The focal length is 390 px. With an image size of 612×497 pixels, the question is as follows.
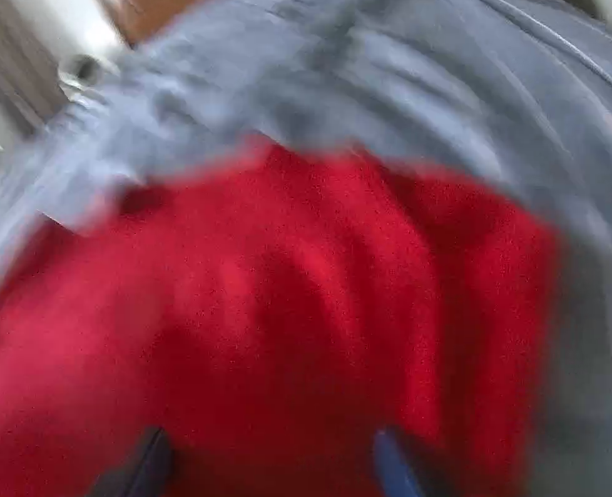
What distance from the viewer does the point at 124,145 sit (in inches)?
15.95

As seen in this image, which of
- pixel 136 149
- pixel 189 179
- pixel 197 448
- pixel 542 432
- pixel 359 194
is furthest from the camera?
pixel 136 149

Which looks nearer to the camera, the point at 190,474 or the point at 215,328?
the point at 190,474

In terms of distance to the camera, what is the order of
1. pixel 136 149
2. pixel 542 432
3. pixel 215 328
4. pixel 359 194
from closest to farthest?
pixel 542 432 < pixel 215 328 < pixel 359 194 < pixel 136 149

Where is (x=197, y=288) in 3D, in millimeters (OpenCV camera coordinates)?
(-47, 17, 163)

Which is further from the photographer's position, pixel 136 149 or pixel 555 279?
pixel 136 149

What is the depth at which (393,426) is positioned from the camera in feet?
0.315

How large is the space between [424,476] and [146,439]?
0.251 ft

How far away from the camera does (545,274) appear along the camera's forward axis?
4.62 inches

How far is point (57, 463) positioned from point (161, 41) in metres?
1.441

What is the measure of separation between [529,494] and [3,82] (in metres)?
2.520

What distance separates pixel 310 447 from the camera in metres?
0.101

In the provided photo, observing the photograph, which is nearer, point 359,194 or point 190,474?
point 190,474

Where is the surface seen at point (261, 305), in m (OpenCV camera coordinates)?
(-0.016, 0.021, 0.142)

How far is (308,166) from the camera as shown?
207 millimetres

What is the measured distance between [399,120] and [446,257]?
0.398 ft

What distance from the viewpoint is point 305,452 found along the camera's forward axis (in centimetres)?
10.0

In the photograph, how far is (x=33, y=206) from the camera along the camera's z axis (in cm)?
42.6

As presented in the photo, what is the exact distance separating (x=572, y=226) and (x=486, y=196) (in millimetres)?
39

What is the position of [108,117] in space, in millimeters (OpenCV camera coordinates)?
(-360, -268, 640)

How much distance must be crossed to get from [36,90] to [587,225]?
2.500 metres

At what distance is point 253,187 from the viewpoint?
0.211 metres

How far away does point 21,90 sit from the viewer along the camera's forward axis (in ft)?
5.428
